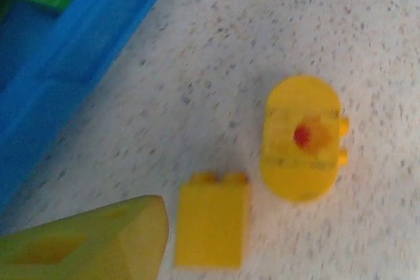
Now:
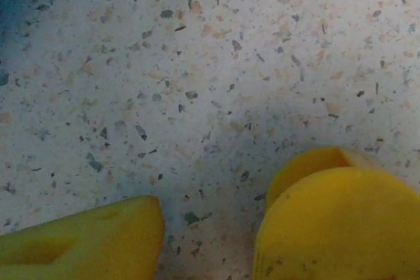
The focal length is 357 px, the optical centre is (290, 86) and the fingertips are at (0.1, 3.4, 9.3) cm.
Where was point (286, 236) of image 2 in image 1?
[277, 100]
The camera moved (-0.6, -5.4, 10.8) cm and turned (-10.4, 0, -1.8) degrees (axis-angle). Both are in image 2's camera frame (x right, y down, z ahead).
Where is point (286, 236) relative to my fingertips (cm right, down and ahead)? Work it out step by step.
In image 1: (277, 100)
Lens distortion: small
Corrected for the turn = (277, 100) rotated by (10.4, 0, 1.8) degrees = (277, 34)
Shift in y = 34 - 236 = -202 px
Pixels from centre = 34 - 86 = -52 px
Depth = (focal length × move down - pixels from centre × move ahead) / shift = (357 × (-5.4) - (-52) × 10.8) / (-202) = (-1927.8 - (-561.6)) / (-202) = -1366.2 / (-202) = 6.8 cm
Right of the camera = (x - centre x) × depth / focal length = (286 - 290) × 6.8 / 357 = -0.1 cm
Down from the camera = (y - centre y) × depth / focal length = (236 - 86) × 6.8 / 357 = 2.9 cm
Offset = (right, down, depth) - fingertips = (-0.1, 2.9, 6.8) - (0.1, 3.4, 9.3) = (-0.2, -0.5, -2.5) cm
Between the fingers? maybe
